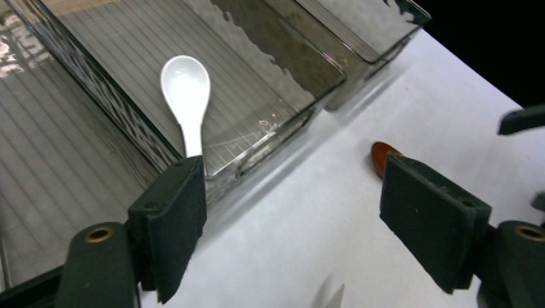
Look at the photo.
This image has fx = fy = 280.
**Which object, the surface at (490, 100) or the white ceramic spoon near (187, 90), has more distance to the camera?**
the surface at (490, 100)

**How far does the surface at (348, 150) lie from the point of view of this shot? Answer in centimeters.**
29.3cm

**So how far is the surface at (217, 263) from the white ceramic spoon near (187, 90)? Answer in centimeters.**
15.1cm

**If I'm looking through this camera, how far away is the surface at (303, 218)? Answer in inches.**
9.5in

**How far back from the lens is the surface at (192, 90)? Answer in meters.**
0.252m

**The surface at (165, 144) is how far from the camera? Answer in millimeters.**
155mm

